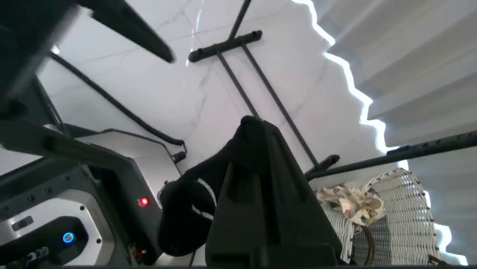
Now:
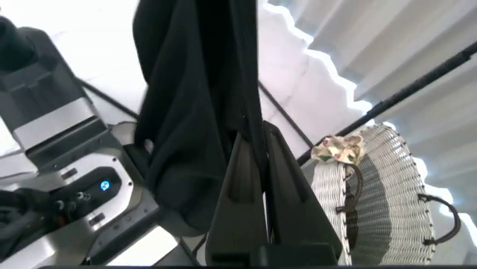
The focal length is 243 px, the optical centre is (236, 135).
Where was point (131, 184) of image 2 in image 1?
[100, 242]
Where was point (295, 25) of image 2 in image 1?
[318, 22]
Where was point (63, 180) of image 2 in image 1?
[14, 232]
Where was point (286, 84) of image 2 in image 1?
[299, 91]
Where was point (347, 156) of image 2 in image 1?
[360, 217]
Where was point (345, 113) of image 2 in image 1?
[357, 129]
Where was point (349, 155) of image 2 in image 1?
[362, 217]
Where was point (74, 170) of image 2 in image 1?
[30, 220]
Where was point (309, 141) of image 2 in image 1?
[315, 159]
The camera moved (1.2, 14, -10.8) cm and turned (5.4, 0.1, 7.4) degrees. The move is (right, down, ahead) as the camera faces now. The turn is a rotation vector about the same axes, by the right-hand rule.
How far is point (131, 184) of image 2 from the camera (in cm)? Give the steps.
In image 1: (100, 242)
Lens distortion: small
With the camera's turn undone = (100, 242) rotated by (-5.4, -0.1, -7.4) degrees = (110, 289)
Disparity in y = 289 − 184 = 105 px
Pixels from centre = 289 − 135 = 154 px
Depth = (focal length × move down − pixels from centre × move ahead) ÷ disparity = (243 × 14 − 154 × (-10.8)) ÷ 105 = (3402 − (-1663.2)) ÷ 105 = 5065.2 ÷ 105 = 48.2 cm
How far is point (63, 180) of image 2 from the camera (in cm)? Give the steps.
In image 1: (14, 232)
Lens distortion: small
With the camera's turn undone = (14, 232) rotated by (-5.4, -0.1, -7.4) degrees = (19, 290)
Disparity in y = 290 − 180 = 110 px
Pixels from centre = 290 − 135 = 155 px
Depth = (focal length × move down − pixels from centre × move ahead) ÷ disparity = (243 × 14 − 155 × (-10.8)) ÷ 110 = (3402 − (-1674)) ÷ 110 = 5076 ÷ 110 = 46.1 cm
